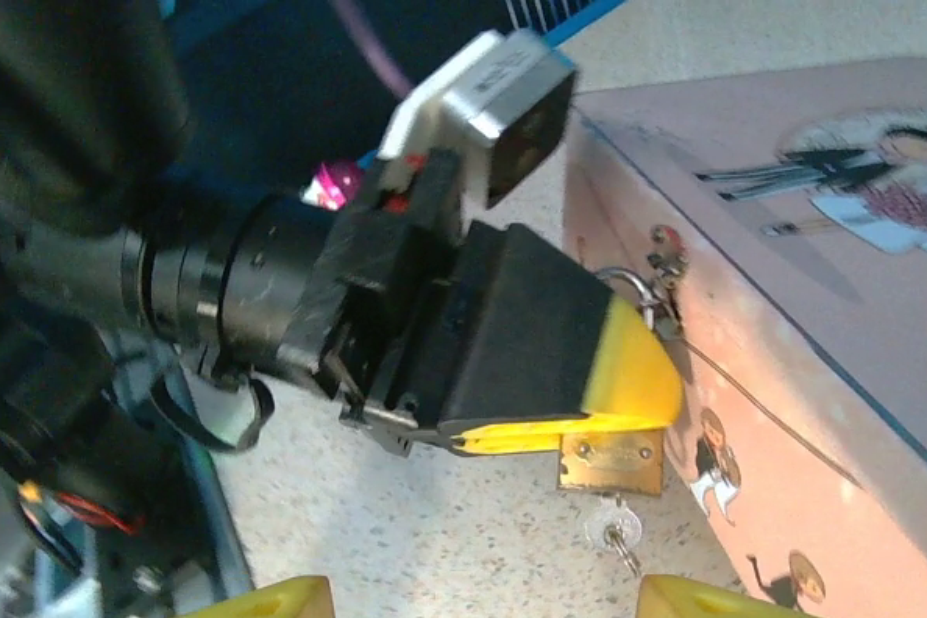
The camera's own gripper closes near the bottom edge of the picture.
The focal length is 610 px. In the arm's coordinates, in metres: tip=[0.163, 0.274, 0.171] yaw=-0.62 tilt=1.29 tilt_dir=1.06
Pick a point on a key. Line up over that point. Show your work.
Key: at (615, 531)
Going straight down, the gripper lands: below the image
Error right in the image ≈ 0.012 m
Error up in the image ≈ 0.053 m
Image right, in the arm's axes = (cos(yaw), sin(yaw)) = (cos(-0.62), sin(-0.62)) = (0.814, -0.581)
Image up, in the arm's axes = (-sin(yaw), cos(yaw)) = (0.581, 0.814)
Move = error right × image right + error up × image up = 0.012 × (0.814, -0.581) + 0.053 × (0.581, 0.814) = (0.041, 0.036) m
Target = tip + move = (0.163, 0.274) + (0.041, 0.036) = (0.204, 0.310) m
Distance to move = √(0.041² + 0.036²) = 0.055 m
Already lined up (within 0.02 m)? 0.055 ≥ 0.02, so no
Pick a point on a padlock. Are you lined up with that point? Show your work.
Padlock: at (610, 461)
Going straight down, the gripper lands: below the image
Error right in the image ≈ 0.017 m
Error up in the image ≈ 0.067 m
Image right, in the arm's axes = (cos(yaw), sin(yaw)) = (cos(-0.62), sin(-0.62)) = (0.814, -0.581)
Image up, in the arm's axes = (-sin(yaw), cos(yaw)) = (0.581, 0.814)
Move = error right × image right + error up × image up = 0.017 × (0.814, -0.581) + 0.067 × (0.581, 0.814) = (0.053, 0.045) m
Target = tip + move = (0.163, 0.274) + (0.053, 0.045) = (0.216, 0.319) m
Distance to move = √(0.053² + 0.045²) = 0.070 m
Lined up (within 0.02 m)? 0.070 ≥ 0.02, so no
